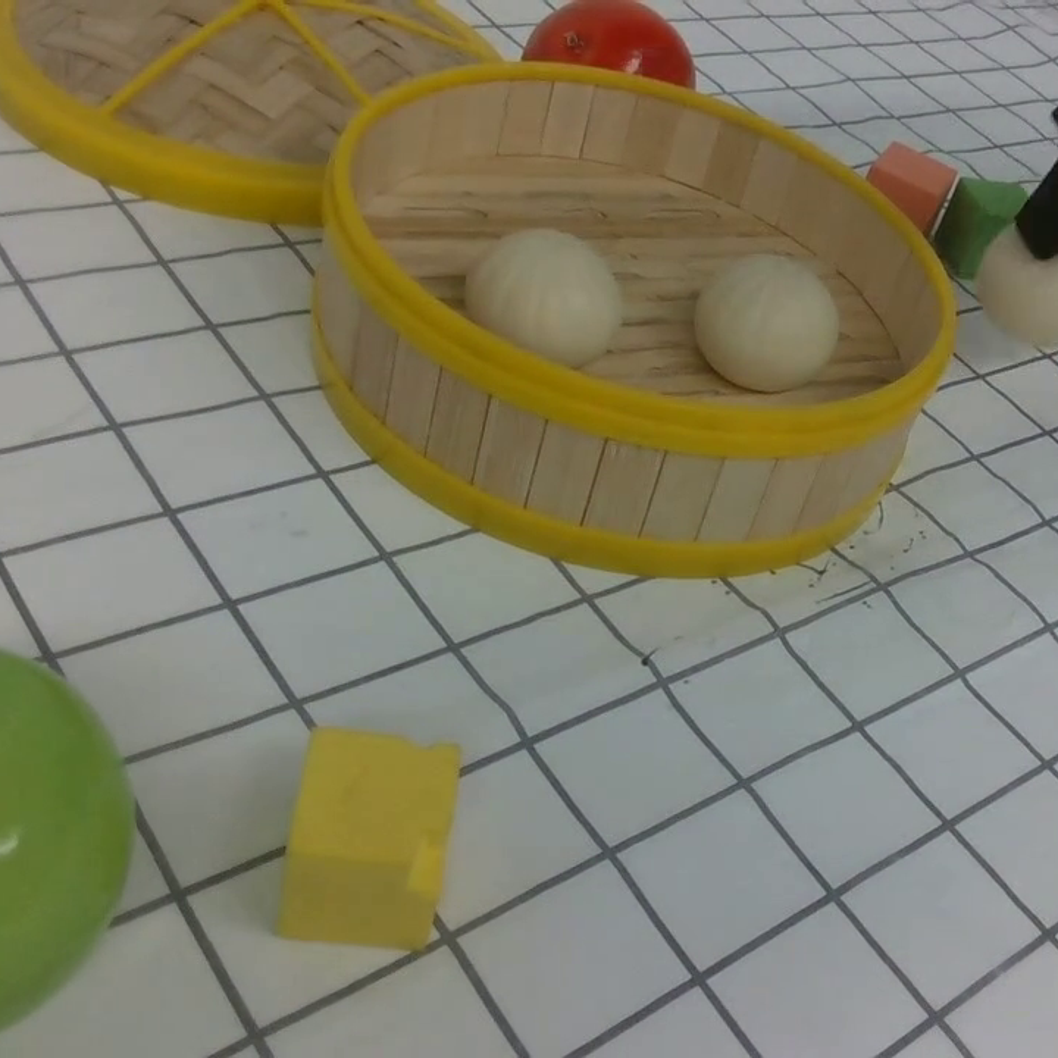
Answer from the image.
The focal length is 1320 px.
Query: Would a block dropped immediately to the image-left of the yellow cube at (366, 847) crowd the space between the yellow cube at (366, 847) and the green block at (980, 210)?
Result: no
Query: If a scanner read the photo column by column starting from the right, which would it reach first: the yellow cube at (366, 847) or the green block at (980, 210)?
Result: the green block
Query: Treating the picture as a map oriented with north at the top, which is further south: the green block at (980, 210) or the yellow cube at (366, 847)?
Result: the yellow cube
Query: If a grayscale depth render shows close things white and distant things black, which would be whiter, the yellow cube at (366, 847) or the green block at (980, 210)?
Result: the yellow cube
